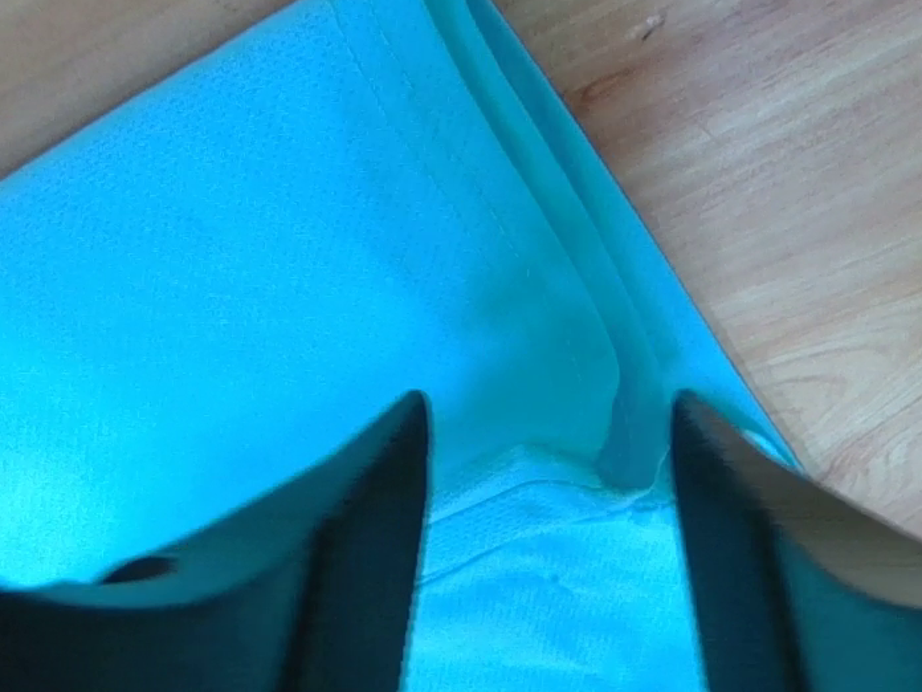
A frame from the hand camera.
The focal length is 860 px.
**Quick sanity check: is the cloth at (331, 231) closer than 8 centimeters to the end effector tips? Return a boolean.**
true

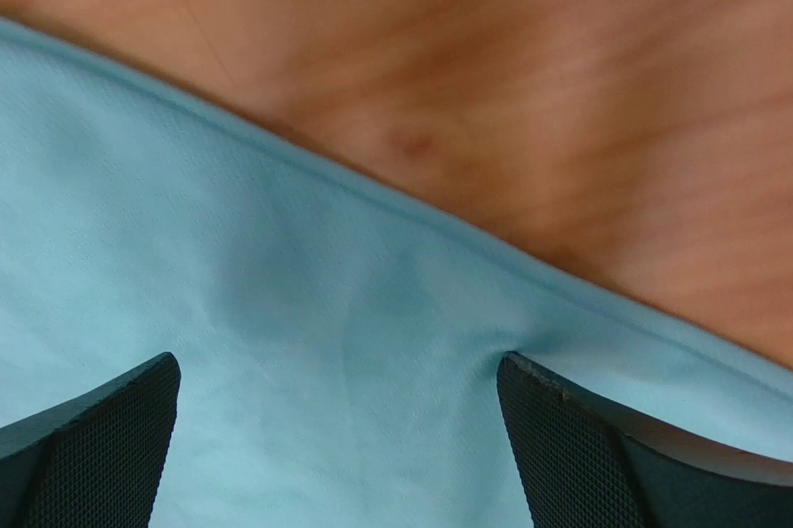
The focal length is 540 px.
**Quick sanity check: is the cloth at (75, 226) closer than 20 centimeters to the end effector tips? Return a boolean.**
true

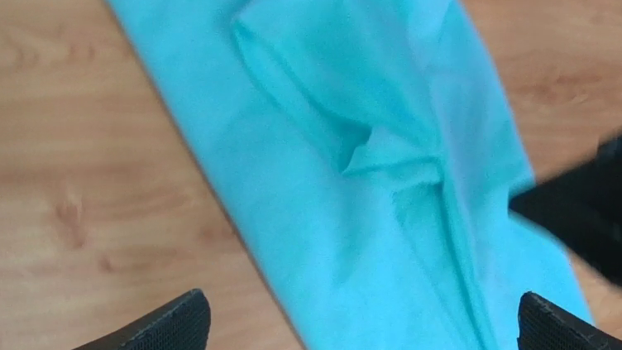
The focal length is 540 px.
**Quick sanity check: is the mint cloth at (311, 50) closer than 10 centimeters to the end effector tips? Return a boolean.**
false

